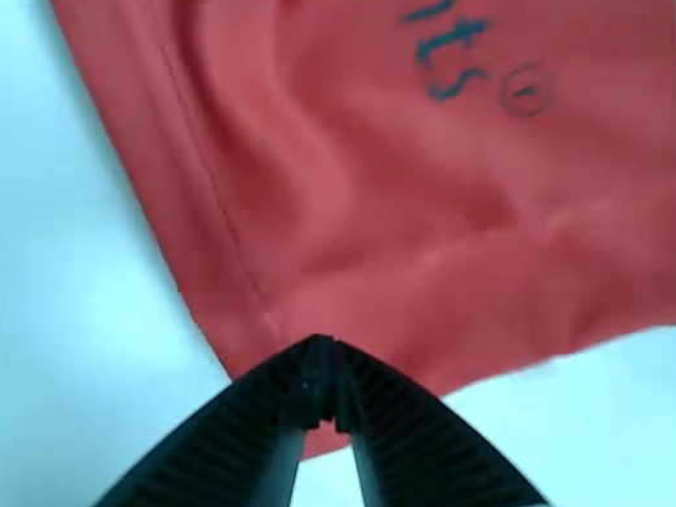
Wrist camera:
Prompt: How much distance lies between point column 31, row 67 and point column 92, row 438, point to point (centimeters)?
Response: Roughly 10.9 centimeters in a straight line.

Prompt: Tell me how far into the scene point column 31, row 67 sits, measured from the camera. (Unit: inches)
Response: About 5.5 inches from the camera.

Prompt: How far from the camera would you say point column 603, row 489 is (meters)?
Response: Estimated at 0.190 meters.

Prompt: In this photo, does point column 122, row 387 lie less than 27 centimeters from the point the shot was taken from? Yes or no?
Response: yes

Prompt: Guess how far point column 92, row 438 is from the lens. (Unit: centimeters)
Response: It's roughly 18.3 centimeters from the lens.

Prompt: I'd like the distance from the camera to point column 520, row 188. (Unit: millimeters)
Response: Depth: 145 millimeters.

